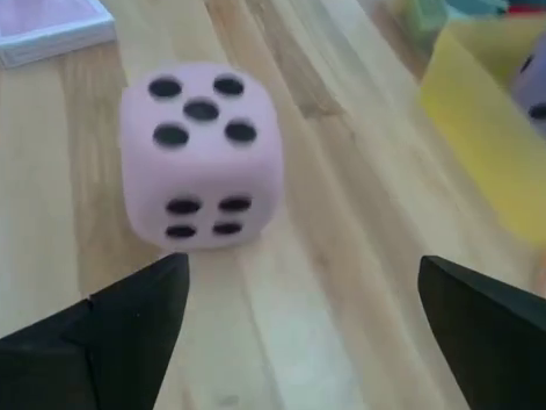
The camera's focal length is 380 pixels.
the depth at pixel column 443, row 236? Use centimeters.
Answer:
27.0 cm
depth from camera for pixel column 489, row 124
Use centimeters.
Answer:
27.7 cm
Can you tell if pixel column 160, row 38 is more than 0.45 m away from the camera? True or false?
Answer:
false
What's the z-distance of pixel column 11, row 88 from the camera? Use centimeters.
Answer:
27.4 cm
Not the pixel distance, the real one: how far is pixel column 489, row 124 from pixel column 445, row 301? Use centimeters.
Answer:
23.3 cm
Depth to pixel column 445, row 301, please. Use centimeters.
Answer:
9.3 cm
